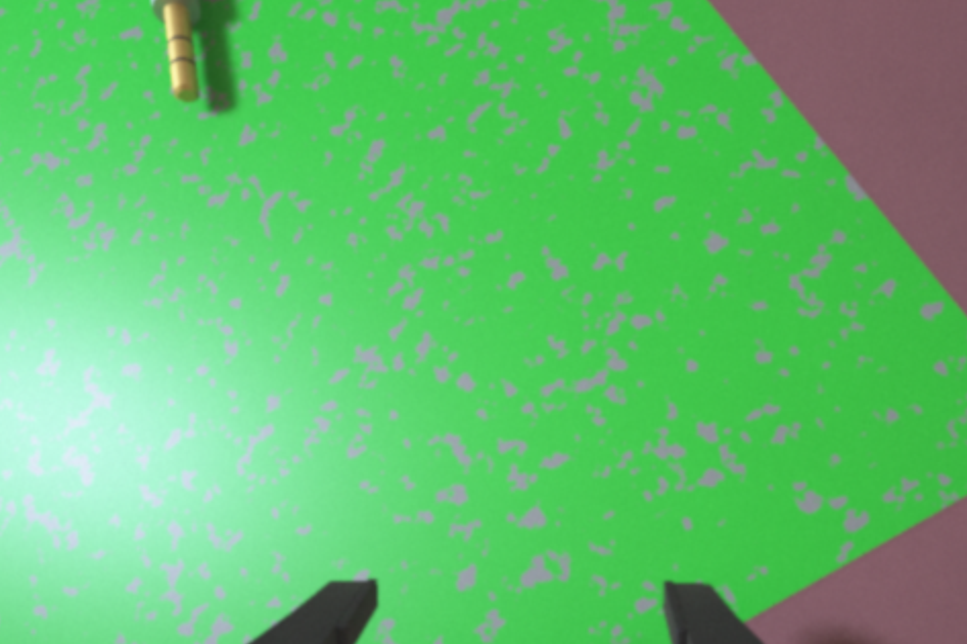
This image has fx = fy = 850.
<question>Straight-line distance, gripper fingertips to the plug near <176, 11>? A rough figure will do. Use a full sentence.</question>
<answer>Measured from the fingertips, the plug near <176, 11> is 19 centimeters away.</answer>
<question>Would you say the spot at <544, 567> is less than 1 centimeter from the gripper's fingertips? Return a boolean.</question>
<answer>false</answer>
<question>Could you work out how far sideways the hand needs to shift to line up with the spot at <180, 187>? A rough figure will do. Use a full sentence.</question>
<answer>The left/right displacement of the spot at <180, 187> relative to the tool tip is 9 centimeters to the left.</answer>
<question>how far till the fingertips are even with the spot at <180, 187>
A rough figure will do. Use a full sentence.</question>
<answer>Projected onto the approach axis, the distance from the fingertips to the spot at <180, 187> comes to 9 centimeters.</answer>
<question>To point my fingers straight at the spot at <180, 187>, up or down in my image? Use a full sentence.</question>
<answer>To point right at the spot at <180, 187>, the image-frame shift for the gripper is up.</answer>
